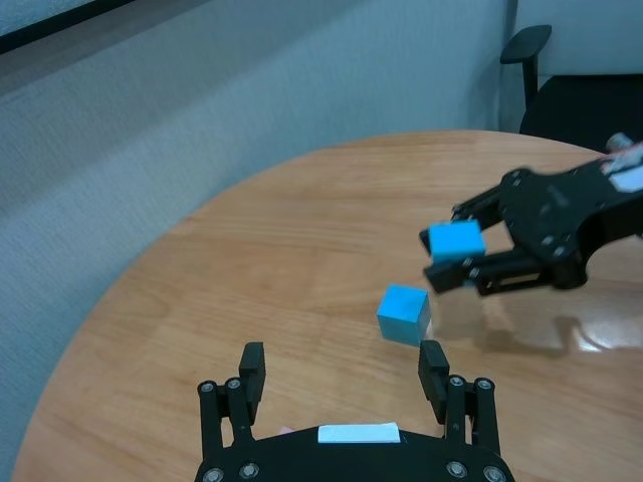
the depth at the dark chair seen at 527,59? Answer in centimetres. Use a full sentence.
In camera coordinates, the dark chair seen at 527,59 has a depth of 99.0 cm.
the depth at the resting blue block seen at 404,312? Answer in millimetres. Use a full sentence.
The resting blue block seen at 404,312 sits 279 mm from the camera.
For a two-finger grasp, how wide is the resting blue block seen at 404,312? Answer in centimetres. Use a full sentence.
Side to side, the width of the resting blue block seen at 404,312 is about 4.0 cm.
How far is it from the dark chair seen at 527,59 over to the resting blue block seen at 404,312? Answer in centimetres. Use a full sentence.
The vector from the dark chair seen at 527,59 to the resting blue block seen at 404,312 has a length of 99.9 cm.
